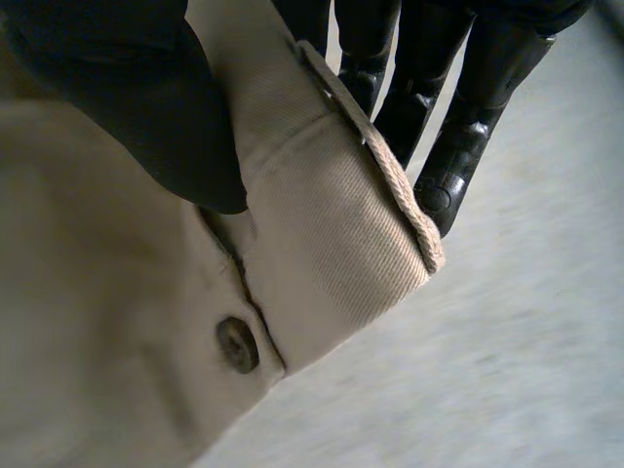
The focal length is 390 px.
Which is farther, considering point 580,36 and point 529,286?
point 580,36

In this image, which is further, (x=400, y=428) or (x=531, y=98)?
(x=531, y=98)

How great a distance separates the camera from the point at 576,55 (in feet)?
3.417

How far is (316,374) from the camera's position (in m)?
0.567

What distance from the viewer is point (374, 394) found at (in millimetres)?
585

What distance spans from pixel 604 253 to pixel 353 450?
2.297ft

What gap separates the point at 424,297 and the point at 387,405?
18.9cm

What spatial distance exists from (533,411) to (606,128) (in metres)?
0.762

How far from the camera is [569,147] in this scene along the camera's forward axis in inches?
35.85

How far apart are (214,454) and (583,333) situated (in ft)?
2.337

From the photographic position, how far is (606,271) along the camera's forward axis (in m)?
0.818

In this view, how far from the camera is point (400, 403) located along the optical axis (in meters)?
0.594

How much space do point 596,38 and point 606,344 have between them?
2.885 ft

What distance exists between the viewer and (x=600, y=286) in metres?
0.799

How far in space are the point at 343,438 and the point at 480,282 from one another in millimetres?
372

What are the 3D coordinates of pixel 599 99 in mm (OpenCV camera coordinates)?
(770, -347, 1007)

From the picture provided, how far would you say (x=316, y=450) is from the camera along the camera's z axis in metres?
0.535

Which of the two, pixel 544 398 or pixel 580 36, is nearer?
pixel 544 398

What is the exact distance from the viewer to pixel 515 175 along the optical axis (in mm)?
826

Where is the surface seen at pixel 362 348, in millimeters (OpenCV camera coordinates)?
(84, 185, 602)

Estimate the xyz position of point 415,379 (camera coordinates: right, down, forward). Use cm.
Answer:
(17.2, 23.9, 61.3)
